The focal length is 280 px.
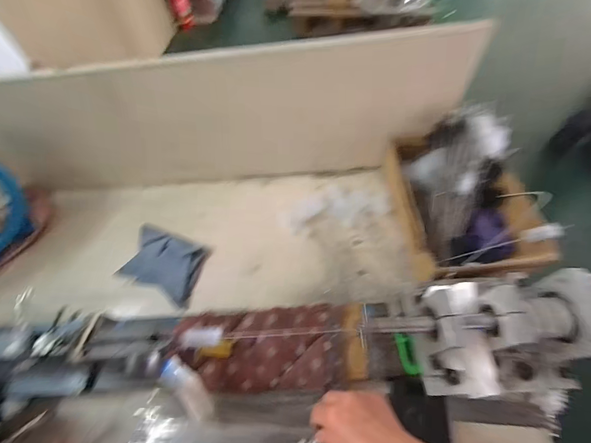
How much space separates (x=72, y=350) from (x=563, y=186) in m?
2.211

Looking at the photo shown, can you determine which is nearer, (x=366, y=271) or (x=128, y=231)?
(x=366, y=271)

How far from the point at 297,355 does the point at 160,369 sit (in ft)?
0.569

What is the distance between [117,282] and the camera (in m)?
0.532

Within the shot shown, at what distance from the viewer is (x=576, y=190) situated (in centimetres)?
155.7

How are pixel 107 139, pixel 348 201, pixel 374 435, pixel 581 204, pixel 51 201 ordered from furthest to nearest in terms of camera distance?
pixel 581 204 > pixel 107 139 > pixel 51 201 > pixel 348 201 > pixel 374 435

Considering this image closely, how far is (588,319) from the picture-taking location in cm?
29.6

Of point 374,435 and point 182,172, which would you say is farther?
point 182,172

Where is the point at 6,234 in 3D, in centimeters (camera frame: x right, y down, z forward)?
(-60.9, 2.7, 59.9)

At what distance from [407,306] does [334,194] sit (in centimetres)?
26.7

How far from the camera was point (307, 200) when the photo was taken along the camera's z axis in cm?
58.9

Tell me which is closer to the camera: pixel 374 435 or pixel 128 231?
pixel 374 435

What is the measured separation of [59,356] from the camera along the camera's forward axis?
0.340 meters

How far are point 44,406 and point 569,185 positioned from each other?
2.272 m

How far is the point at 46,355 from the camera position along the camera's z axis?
1.116 feet

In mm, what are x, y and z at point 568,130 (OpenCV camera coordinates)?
(1437, -478, 1499)

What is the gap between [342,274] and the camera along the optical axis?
0.525 metres

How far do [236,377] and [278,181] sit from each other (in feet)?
1.337

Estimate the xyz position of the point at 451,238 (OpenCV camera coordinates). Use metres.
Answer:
(0.269, 0.030, 0.491)

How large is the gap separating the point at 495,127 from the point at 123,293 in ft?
2.392

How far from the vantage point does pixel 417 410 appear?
39.4 cm

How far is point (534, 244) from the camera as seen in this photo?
0.446m

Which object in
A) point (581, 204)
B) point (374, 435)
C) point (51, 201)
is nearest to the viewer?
point (374, 435)
